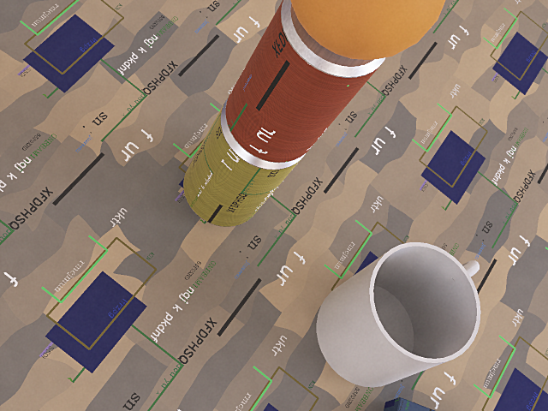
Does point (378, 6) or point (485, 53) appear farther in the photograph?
point (485, 53)

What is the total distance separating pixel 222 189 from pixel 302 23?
19.9cm

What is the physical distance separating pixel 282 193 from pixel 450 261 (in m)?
0.158

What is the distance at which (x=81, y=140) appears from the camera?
0.635 metres

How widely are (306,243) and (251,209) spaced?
7.2 cm

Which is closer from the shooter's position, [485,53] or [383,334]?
[383,334]

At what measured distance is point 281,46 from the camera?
443 millimetres

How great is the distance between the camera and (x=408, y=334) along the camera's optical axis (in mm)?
661

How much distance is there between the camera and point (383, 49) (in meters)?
0.400

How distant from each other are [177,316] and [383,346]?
0.517 ft

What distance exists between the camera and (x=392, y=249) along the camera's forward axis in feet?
1.880

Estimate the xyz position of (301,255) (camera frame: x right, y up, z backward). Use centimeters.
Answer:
(2.3, -4.1, -66.0)

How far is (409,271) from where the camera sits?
62.8 cm

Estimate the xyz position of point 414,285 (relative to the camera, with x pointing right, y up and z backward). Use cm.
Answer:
(11.2, -6.4, -63.9)

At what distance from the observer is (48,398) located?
556 mm

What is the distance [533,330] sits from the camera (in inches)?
27.84
